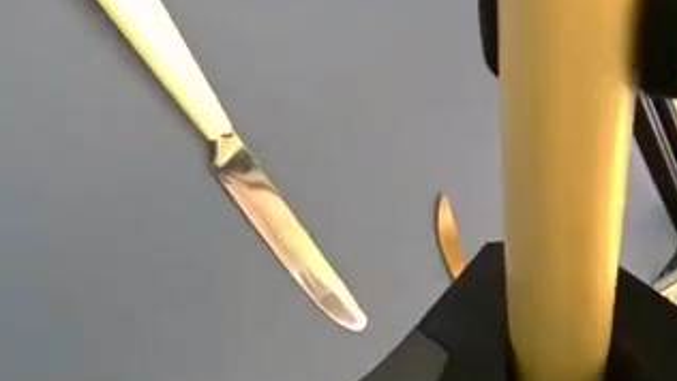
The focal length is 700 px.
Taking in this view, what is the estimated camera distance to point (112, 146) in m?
0.252

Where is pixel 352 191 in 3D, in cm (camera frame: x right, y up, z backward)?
(0.8, 0.0, -32.7)

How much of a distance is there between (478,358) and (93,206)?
0.201m

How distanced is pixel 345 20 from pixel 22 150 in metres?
0.161

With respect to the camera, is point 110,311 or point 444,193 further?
point 444,193

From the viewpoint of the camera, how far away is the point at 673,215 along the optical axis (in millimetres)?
596

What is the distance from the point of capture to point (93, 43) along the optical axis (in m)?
0.251

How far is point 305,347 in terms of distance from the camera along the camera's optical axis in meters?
0.296

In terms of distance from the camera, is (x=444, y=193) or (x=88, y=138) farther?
(x=444, y=193)

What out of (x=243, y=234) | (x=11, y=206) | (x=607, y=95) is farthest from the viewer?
(x=243, y=234)

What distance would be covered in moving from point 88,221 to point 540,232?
0.205 meters

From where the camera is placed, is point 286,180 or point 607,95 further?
point 286,180

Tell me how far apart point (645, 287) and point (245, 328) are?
0.213 meters

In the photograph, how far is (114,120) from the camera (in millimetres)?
253

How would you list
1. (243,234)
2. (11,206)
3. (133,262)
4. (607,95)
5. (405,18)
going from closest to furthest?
1. (607,95)
2. (11,206)
3. (133,262)
4. (243,234)
5. (405,18)

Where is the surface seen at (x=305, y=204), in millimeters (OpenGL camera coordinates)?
(-13, -6, -307)

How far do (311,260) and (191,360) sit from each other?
0.065 metres

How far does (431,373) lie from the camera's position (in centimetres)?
6.5

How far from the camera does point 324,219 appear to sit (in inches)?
12.30

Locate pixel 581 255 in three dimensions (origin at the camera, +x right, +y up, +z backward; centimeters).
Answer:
(2.3, -0.6, -6.4)

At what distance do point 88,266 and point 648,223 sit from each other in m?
0.464

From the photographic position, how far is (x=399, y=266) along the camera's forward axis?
0.341 m

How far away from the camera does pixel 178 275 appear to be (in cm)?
26.2
